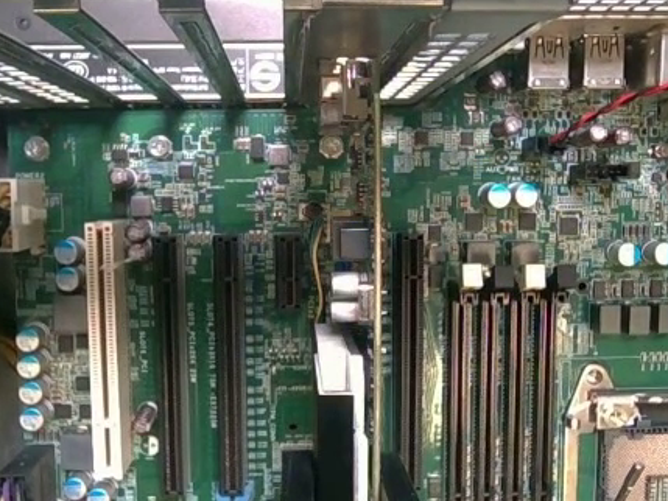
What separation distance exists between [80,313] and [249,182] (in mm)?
73

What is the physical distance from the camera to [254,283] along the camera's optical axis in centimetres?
21.2

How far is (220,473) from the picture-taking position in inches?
8.52

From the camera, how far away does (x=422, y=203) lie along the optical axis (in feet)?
0.702

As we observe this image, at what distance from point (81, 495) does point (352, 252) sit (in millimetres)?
137

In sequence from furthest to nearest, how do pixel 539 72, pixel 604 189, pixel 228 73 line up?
pixel 604 189
pixel 539 72
pixel 228 73

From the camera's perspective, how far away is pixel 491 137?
0.214m

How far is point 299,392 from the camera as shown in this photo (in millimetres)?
217

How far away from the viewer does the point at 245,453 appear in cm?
21.6

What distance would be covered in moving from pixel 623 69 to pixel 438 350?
0.368 feet

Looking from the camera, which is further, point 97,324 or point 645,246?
point 645,246

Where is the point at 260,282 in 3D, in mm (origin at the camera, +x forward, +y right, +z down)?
(212, -26, 11)

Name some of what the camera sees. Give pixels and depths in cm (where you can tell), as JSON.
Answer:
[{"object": "motherboard", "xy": [192, 171], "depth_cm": 20.7}, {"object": "gpu", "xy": [349, 329]}]

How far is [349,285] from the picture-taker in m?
0.154

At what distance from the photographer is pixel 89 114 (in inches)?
7.97

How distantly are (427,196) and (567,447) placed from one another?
103 mm

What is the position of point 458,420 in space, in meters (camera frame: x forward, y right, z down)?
(0.221, 0.044, 0.060)

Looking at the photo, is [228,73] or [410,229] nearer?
[228,73]
